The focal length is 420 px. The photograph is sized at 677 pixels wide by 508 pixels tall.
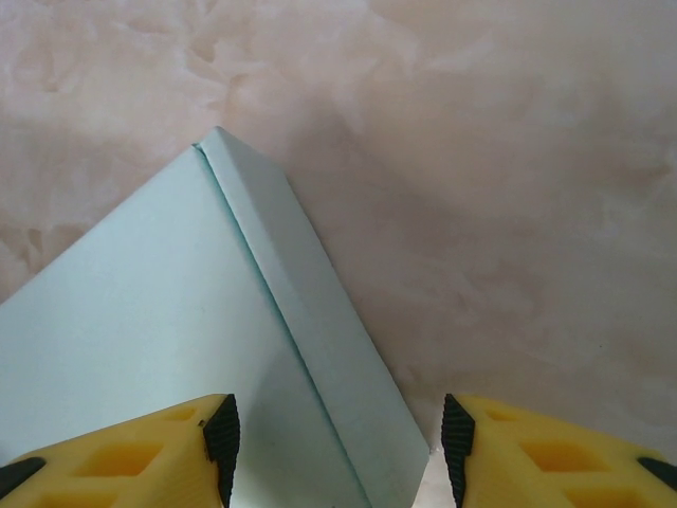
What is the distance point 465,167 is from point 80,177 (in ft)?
0.531

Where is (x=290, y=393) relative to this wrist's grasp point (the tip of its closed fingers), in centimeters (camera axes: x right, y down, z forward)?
(-1.1, -0.5, 0.0)

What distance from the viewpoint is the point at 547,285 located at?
11.5 centimetres

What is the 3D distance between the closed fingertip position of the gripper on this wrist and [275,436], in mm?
16

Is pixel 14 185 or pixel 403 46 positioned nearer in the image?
pixel 403 46

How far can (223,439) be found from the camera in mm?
84

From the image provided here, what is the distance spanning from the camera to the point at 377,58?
13.6 centimetres

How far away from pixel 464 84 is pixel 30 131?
19.7cm

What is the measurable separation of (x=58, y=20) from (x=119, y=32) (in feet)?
0.131

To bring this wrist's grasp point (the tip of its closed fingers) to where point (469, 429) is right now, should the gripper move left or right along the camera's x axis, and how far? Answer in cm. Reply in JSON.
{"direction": "right", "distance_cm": 2.3}

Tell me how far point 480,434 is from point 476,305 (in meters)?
0.056

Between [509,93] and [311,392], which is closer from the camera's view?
[311,392]

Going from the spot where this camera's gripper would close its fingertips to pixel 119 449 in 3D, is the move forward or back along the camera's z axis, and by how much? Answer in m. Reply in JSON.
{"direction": "back", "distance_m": 0.023}

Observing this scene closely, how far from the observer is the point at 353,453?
8.8 centimetres

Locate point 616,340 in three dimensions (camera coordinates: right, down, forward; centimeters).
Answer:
(7.3, 2.2, 10.9)

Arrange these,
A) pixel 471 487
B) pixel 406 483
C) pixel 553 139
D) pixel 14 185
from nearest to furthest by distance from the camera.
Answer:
pixel 471 487, pixel 406 483, pixel 553 139, pixel 14 185

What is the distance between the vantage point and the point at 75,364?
0.387ft

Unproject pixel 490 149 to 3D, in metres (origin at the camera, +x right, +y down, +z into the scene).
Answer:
(0.045, -0.032, 0.123)

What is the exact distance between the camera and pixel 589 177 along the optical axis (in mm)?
113

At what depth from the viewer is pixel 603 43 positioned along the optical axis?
11.3 cm

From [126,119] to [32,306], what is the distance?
0.087 metres

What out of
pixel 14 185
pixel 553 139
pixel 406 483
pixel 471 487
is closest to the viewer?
pixel 471 487

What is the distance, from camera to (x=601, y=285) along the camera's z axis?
0.111m

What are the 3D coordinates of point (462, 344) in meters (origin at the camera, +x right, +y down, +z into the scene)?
(0.036, 0.025, 0.122)

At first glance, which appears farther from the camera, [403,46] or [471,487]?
[403,46]

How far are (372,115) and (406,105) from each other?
0.011 meters

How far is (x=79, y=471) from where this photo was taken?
0.202 ft
